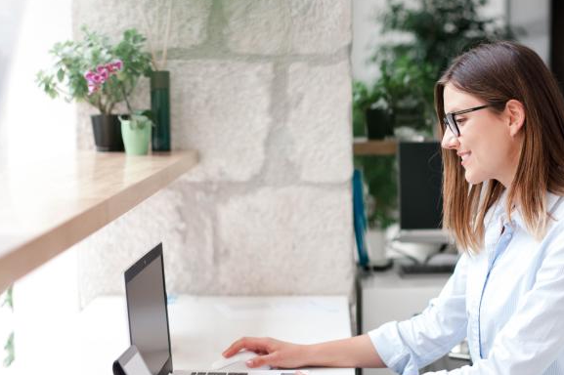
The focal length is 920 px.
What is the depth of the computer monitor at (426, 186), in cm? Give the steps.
Edge pixels: (422, 141), (423, 243)
Real span ≈ 33.1 cm
Span in pixels = √((423 − 422)² + (243 − 141)²) = 102 px
Distance = focal length × real span ÷ span in pixels = 920 × 33.1 ÷ 102 = 298.5 cm
